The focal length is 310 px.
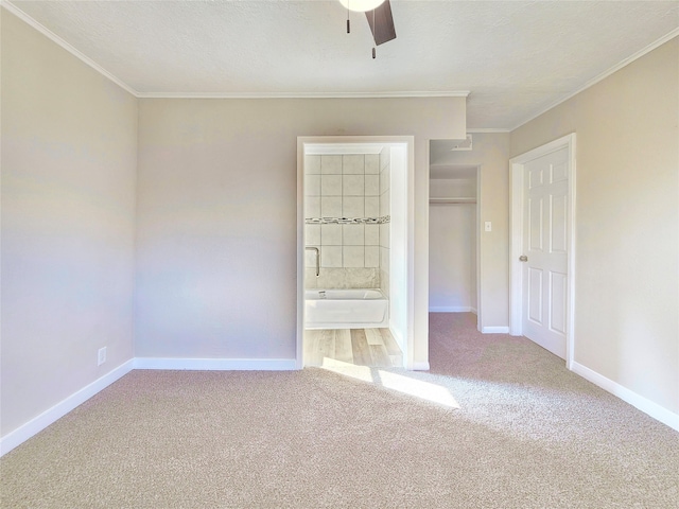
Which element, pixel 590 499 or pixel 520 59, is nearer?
pixel 590 499

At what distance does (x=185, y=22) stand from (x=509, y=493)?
2948 mm

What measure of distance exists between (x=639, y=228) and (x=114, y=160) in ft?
12.6

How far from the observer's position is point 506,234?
3.68 metres

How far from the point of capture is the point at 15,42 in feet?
5.69

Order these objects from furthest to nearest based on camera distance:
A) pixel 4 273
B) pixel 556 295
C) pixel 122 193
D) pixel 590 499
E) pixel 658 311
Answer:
pixel 556 295 > pixel 122 193 > pixel 658 311 > pixel 4 273 > pixel 590 499

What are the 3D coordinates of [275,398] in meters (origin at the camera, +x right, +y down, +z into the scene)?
(-0.46, 1.03, 2.26)

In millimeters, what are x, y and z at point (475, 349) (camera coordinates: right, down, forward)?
(1395, 972, 3221)

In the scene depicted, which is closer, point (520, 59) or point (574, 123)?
point (520, 59)

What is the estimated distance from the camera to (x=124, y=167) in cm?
257

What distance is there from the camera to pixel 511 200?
3590 millimetres

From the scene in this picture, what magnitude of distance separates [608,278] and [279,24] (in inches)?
113

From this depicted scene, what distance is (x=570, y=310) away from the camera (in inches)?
108

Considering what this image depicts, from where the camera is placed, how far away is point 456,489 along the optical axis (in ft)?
4.70

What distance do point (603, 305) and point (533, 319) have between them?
1.09 meters

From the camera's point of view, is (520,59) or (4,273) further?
(520,59)

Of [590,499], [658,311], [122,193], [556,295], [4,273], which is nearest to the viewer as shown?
[590,499]

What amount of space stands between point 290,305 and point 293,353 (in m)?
0.42

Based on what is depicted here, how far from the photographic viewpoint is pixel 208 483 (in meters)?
1.47

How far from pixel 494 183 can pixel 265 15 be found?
297cm

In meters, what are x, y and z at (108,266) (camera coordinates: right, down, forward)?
(-1.78, 0.09, 2.43)

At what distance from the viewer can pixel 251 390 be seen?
2369 mm

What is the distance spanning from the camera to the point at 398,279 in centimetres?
358
